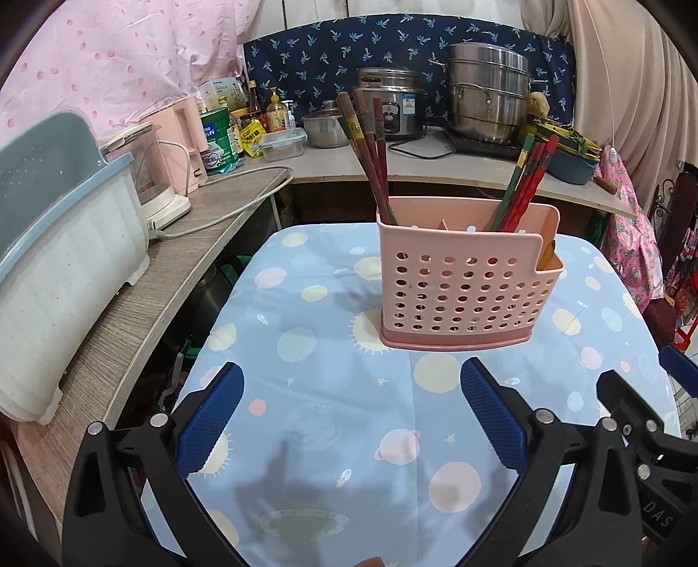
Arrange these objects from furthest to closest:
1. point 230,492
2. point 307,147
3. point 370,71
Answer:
point 307,147, point 370,71, point 230,492

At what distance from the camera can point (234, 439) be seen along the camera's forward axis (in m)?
0.21

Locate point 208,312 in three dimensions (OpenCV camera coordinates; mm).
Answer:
(-308, 65, 526)

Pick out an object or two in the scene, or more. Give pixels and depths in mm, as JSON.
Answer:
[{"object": "pink perforated utensil holder", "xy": [462, 283], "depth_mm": 215}, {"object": "blue patterned tablecloth", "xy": [331, 414], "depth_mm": 235}, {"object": "rice cooker", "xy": [392, 109], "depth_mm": 711}, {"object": "wooden counter", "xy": [144, 288], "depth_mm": 304}, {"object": "blender", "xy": [152, 183], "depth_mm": 520}, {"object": "steel steamer pot", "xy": [488, 104], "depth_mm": 565}]

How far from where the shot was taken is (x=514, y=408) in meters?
0.07

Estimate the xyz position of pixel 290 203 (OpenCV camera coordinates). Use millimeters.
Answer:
(-180, -241, 778)

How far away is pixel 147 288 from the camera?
0.990 feet

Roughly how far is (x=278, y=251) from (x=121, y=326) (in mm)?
281

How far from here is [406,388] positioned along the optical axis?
246 mm

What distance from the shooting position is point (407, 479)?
0.18 metres

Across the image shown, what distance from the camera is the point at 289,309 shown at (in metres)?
0.34

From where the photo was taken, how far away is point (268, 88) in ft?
3.08

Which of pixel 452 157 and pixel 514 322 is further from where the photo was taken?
pixel 452 157

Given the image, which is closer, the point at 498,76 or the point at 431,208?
the point at 431,208

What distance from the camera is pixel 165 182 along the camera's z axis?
48.1 centimetres

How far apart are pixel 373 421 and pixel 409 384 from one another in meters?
0.05

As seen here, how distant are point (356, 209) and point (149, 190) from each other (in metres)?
0.58

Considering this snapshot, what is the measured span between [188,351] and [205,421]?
51.0 cm
